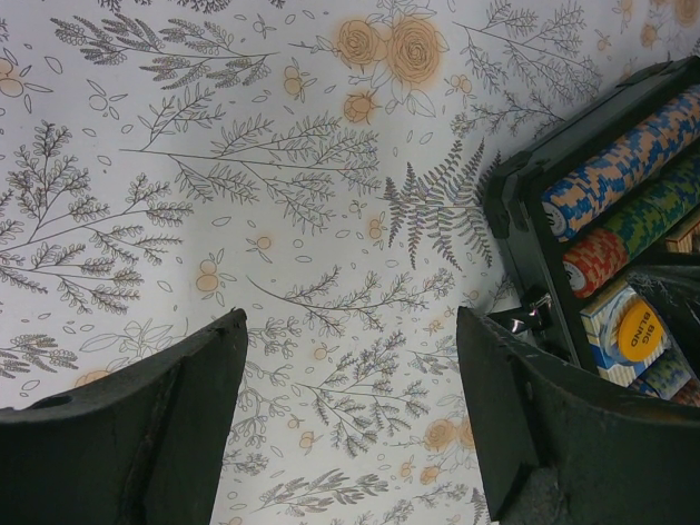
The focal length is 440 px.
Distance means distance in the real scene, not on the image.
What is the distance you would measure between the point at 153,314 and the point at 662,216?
14.34 inches

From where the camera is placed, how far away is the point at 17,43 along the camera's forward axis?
8.32 inches

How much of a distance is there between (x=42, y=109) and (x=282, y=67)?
0.128 metres

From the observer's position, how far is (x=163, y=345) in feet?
0.872

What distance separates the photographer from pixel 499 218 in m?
0.316

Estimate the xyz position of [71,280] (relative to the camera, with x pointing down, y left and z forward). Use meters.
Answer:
(0.010, 0.153, 0.240)

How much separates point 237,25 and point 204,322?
0.577 ft

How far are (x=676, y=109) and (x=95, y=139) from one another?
0.390m

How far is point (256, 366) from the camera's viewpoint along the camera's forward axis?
11.50 inches

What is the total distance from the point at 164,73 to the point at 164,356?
0.633 feet

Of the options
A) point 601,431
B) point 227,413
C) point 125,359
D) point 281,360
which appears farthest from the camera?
point 281,360

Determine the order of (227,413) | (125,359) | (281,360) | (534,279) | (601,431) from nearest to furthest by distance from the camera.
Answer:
1. (601,431)
2. (227,413)
3. (125,359)
4. (281,360)
5. (534,279)

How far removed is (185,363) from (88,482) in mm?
36

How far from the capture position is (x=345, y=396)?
1.064 ft

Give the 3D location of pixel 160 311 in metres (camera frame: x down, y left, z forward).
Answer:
(0.030, 0.113, 0.262)

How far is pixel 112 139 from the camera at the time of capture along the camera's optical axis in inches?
9.23

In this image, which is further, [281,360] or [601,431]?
[281,360]

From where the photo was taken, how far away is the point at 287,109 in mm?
267

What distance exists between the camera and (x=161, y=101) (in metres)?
0.240

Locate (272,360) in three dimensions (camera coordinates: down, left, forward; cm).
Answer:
(6.7, 5.3, 29.6)

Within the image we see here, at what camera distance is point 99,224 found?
240 mm

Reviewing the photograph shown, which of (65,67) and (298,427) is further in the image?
(298,427)
